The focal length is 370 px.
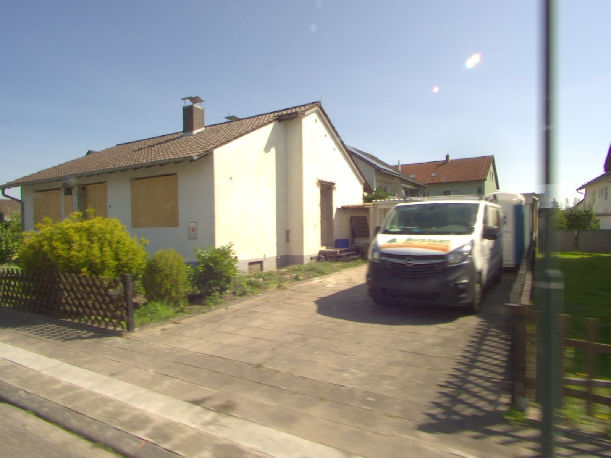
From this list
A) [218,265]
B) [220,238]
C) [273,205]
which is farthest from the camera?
[273,205]

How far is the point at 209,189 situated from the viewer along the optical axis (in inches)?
436

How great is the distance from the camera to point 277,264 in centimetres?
1363

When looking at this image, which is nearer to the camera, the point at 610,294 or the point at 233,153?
the point at 610,294

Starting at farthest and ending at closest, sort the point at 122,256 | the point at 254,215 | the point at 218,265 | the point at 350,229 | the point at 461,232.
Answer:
the point at 350,229 → the point at 254,215 → the point at 218,265 → the point at 122,256 → the point at 461,232

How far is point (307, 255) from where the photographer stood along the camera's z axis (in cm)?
1401

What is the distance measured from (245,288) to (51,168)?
48.6 ft

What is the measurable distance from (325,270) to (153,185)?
6.34 metres

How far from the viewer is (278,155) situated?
1368 cm

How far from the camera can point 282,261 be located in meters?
13.9

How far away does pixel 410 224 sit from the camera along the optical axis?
328 inches

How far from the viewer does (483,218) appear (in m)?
6.63

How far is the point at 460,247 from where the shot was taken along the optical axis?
233 inches

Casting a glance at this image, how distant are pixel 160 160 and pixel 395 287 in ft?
26.1

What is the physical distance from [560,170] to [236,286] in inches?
281

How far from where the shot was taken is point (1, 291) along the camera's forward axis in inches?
342

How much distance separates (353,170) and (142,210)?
942 centimetres

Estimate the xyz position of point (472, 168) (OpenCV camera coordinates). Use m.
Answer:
(22.07, -7.63, 49.77)

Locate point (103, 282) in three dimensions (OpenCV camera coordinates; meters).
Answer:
(-3.01, 0.77, 5.54)

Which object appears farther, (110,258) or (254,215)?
(254,215)

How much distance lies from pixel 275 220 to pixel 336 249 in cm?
318

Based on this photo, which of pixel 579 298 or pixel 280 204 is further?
pixel 280 204

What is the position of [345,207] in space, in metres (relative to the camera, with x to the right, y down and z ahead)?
(1.73, -0.87, 16.21)
